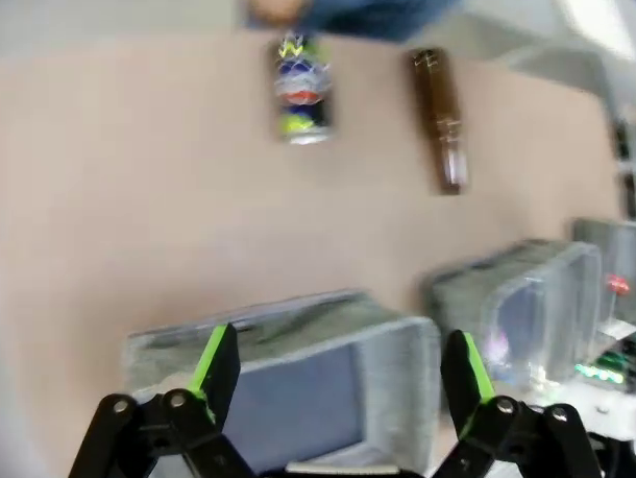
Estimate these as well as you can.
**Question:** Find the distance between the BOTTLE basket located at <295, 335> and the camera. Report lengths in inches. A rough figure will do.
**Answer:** About 13 in.

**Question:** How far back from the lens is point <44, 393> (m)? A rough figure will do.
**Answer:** About 0.29 m.

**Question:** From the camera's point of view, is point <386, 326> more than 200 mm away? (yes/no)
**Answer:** yes

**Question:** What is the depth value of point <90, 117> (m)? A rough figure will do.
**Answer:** 0.32 m, roughly.

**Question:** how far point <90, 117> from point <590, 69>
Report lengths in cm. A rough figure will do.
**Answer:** About 353 cm, straight-line.

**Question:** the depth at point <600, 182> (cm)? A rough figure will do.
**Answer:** About 69 cm from the camera.

